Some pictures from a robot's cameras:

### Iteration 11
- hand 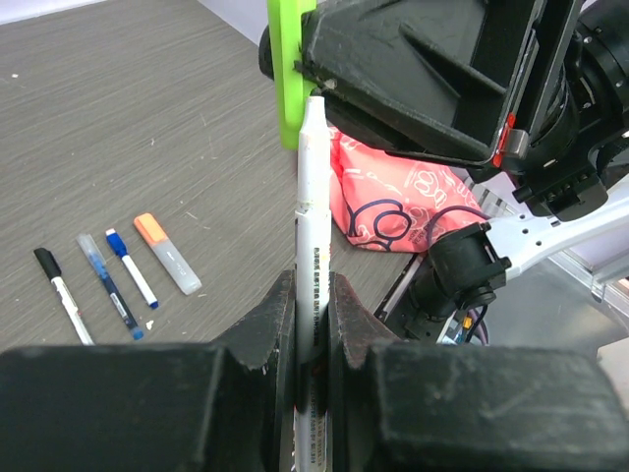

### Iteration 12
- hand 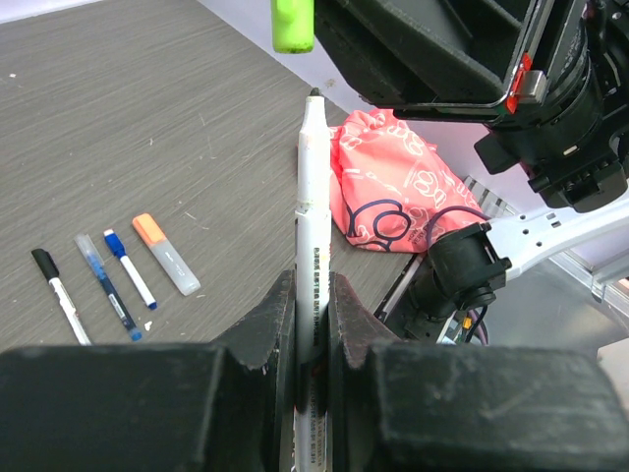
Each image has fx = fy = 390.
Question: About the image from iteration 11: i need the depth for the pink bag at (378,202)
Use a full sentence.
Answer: Along the camera's viewing axis, the pink bag at (378,202) is 0.534 m out.

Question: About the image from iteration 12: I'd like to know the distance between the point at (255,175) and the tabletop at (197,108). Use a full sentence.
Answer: The distance from the point at (255,175) to the tabletop at (197,108) is 0.155 m.

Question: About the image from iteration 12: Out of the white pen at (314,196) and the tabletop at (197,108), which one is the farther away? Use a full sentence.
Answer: Checking the white pen at (314,196) against the tabletop at (197,108), the farther from the camera turns out to be the tabletop.

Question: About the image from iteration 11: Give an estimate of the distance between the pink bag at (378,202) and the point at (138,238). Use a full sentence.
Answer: Measured point to point, the pink bag at (378,202) and the point at (138,238) are 0.315 m apart.

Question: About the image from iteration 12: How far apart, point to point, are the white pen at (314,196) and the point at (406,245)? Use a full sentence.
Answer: In the real scene, the white pen at (314,196) and the point at (406,245) are separated by 0.492 m, point to point.

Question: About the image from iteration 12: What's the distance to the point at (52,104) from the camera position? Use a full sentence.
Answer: The camera is separated from the point at (52,104) by 0.530 m.

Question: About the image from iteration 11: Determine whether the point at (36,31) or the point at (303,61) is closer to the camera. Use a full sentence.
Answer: When the point at (36,31) and the point at (303,61) are compared by distance to the camera, the closer is the point at (303,61).

